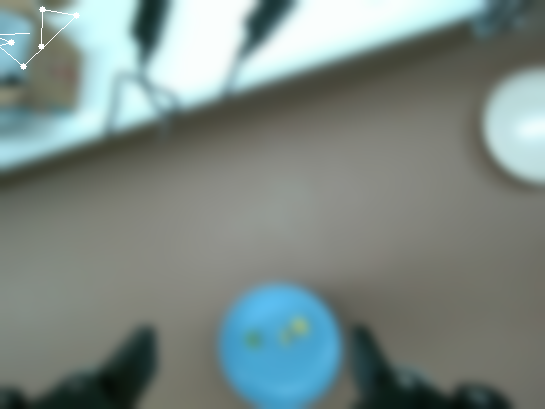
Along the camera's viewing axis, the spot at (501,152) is 55.8 centimeters out.
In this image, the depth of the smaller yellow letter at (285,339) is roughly 54.7 centimeters.
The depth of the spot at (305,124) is 59.3 centimeters.
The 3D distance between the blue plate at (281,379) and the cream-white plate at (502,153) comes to 53.5 centimeters.
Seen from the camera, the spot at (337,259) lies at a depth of 56.7 centimeters.
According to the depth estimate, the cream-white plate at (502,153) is 55.8 centimeters from the camera.
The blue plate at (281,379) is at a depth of 54.6 centimeters.
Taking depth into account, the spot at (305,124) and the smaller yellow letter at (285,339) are 37.3 centimeters apart.
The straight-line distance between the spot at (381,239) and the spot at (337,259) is 8.3 centimeters.
